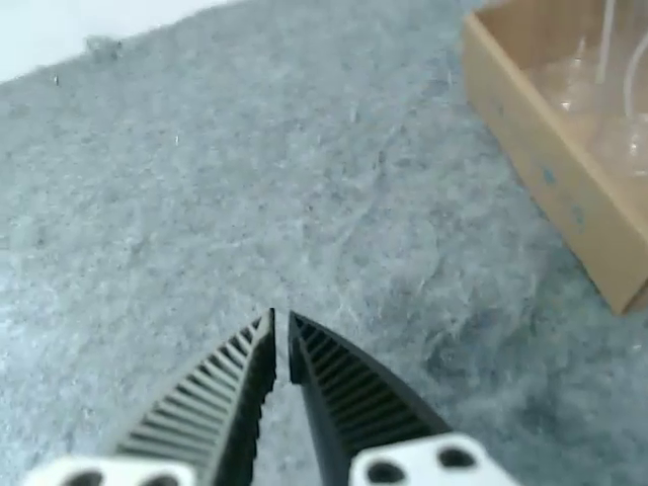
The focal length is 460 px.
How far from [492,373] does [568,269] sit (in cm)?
5.9

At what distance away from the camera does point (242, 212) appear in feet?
0.904

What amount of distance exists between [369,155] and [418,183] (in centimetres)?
3.8

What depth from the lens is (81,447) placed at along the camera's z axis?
0.739 ft

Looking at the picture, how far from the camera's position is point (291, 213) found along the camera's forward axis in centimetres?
26.5

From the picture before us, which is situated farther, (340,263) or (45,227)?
(45,227)

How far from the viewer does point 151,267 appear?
0.893ft

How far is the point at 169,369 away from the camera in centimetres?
23.4

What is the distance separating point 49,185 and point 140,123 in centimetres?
8.2

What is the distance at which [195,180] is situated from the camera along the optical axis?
0.988ft

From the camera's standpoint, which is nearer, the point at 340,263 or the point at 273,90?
the point at 340,263

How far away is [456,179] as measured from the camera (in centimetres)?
24.6

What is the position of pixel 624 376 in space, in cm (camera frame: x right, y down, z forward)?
(11.7, 5.1, 17.8)

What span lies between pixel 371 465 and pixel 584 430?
0.141m

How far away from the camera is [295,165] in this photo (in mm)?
285

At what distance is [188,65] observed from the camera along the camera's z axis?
1.240ft

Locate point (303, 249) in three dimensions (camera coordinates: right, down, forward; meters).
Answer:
(-0.011, 0.003, 0.249)

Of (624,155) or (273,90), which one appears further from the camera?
(273,90)

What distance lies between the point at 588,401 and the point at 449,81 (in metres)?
0.198

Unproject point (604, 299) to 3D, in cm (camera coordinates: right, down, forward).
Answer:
(11.9, 2.3, 19.4)

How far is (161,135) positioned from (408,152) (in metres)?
0.185
